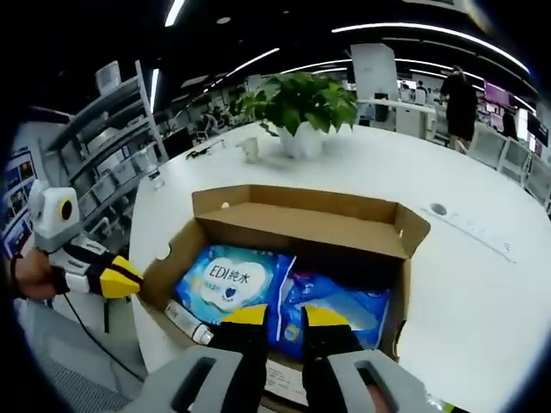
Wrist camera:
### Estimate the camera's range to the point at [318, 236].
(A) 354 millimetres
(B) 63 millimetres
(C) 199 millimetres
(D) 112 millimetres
(C)

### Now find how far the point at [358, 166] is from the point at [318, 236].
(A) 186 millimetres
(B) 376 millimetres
(B)

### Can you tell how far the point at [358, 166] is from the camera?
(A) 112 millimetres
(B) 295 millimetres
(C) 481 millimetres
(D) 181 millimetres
(C)

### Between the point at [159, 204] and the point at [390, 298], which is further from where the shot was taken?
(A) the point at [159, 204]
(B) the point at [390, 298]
(A)

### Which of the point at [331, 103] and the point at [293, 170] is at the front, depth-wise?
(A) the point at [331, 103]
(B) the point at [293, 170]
(A)

